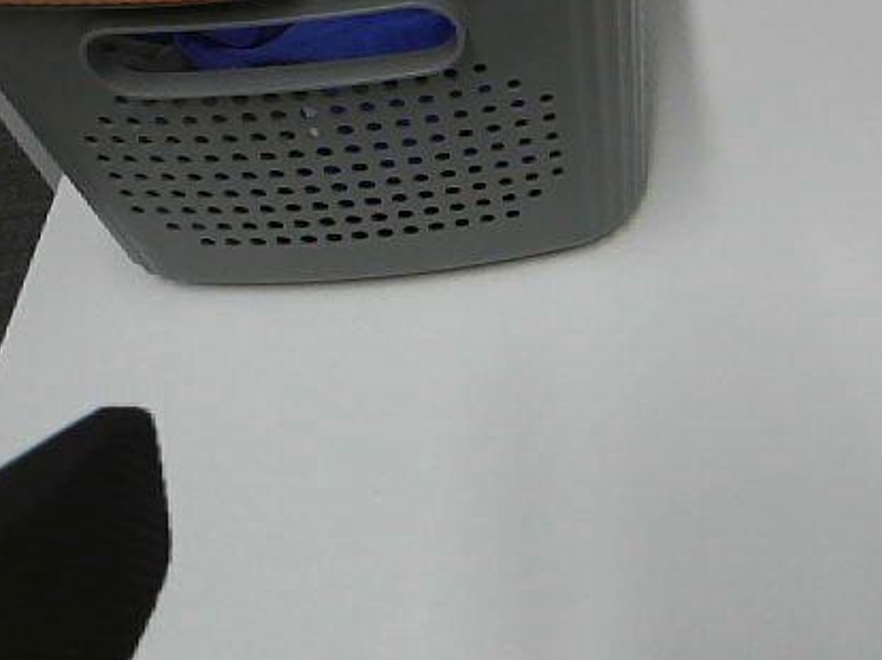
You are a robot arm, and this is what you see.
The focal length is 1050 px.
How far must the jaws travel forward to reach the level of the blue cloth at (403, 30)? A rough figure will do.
24 cm
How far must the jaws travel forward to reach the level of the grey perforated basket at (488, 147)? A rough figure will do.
27 cm
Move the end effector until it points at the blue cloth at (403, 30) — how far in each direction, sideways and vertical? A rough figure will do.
Left: 6 cm, up: 0 cm
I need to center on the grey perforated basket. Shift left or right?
Left
